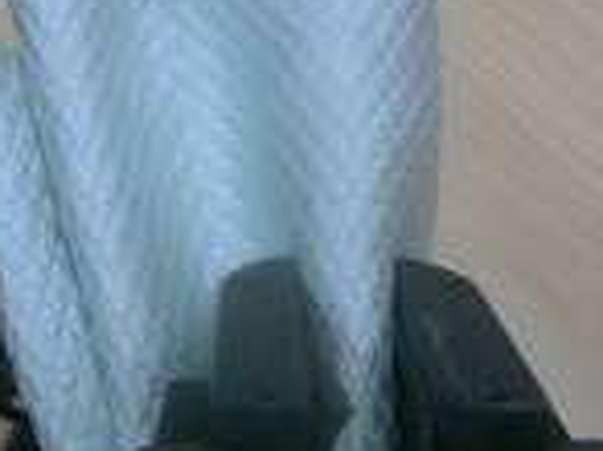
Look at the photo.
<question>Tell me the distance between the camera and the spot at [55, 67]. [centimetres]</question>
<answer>9.7cm</answer>
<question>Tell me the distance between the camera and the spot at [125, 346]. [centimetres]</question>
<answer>9.8cm</answer>
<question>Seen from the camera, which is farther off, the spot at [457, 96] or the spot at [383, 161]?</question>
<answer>the spot at [457, 96]</answer>
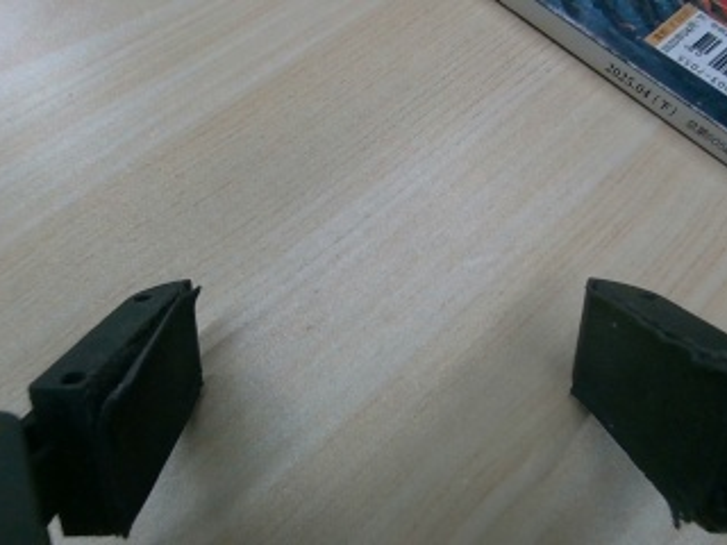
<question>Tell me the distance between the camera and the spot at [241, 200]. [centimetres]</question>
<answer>11.8cm</answer>
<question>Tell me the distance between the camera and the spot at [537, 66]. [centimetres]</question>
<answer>13.7cm</answer>
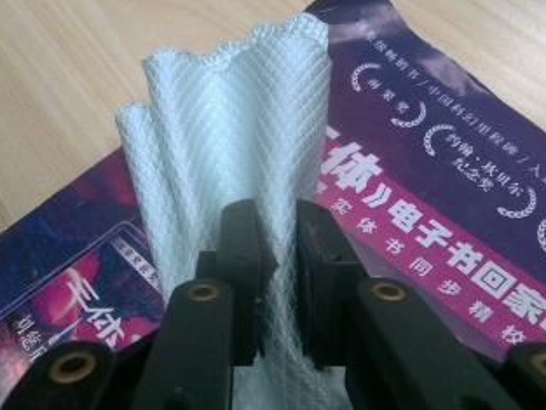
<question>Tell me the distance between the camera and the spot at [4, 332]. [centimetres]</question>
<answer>10.4cm</answer>
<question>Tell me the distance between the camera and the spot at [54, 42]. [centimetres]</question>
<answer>15.8cm</answer>
